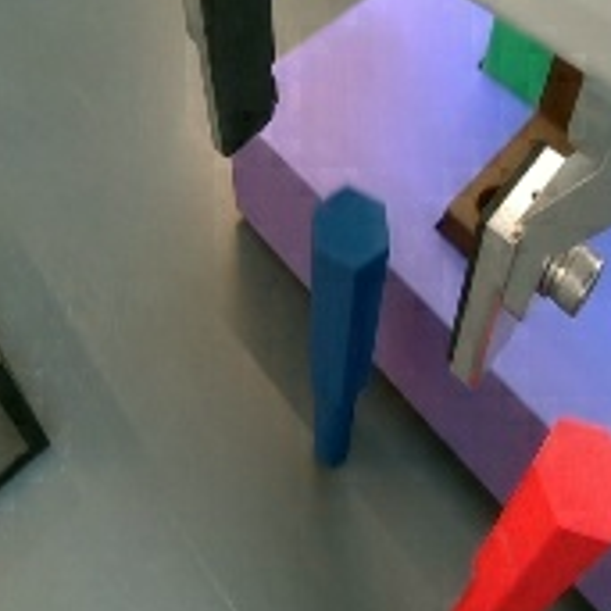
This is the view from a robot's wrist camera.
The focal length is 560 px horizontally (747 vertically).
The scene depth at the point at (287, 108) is 9 inches.
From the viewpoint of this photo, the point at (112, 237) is 11 inches away.
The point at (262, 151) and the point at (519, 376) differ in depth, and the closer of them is the point at (519, 376).
